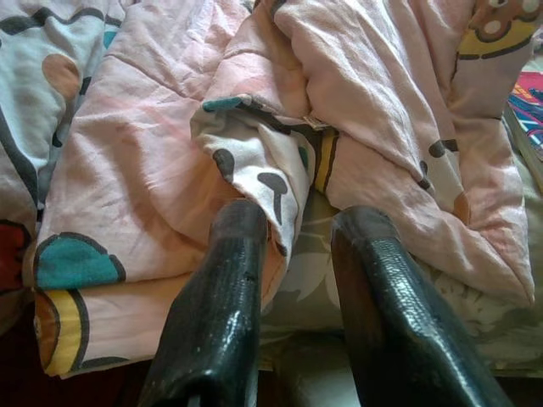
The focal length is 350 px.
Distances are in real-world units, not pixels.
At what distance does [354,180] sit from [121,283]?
16.3cm

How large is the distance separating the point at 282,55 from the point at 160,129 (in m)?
0.106

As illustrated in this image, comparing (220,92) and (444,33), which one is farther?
(444,33)

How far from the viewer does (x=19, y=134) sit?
0.222 metres

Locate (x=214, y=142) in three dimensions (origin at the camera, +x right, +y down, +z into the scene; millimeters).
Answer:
(-33, -36, 196)

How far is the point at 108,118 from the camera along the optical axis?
23.7 centimetres

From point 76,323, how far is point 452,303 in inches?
10.09

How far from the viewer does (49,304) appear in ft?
0.640

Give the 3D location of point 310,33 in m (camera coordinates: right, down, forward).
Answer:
(0.027, -0.116, 0.228)

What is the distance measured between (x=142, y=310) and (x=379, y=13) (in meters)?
0.268

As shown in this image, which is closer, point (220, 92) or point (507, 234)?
point (220, 92)

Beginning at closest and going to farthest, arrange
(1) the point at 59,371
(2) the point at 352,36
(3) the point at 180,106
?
(1) the point at 59,371, (2) the point at 352,36, (3) the point at 180,106

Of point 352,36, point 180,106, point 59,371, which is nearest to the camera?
point 59,371

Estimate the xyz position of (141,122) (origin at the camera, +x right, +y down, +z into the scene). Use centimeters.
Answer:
(-9.3, -5.9, 24.4)

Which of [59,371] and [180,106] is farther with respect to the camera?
[180,106]

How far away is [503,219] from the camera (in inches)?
9.48

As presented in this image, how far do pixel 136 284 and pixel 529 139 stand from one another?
326 mm

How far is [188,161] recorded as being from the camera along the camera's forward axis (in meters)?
0.240

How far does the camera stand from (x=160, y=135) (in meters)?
0.244

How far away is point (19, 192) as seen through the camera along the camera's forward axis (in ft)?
0.717

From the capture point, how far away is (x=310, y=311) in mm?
268

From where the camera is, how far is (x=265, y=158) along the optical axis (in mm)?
216

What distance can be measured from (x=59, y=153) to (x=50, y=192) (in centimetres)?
2.8
